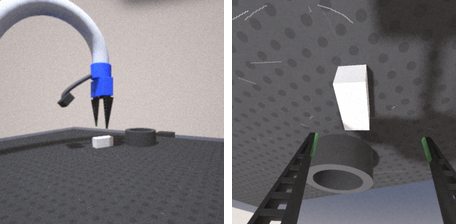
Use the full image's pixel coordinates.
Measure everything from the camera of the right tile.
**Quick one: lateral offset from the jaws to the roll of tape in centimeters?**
From here, 3.0 cm left.

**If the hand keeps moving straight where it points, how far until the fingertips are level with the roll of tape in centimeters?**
Something like 1.9 cm.

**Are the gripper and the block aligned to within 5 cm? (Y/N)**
Y

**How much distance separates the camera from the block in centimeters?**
The depth is 14.2 cm.

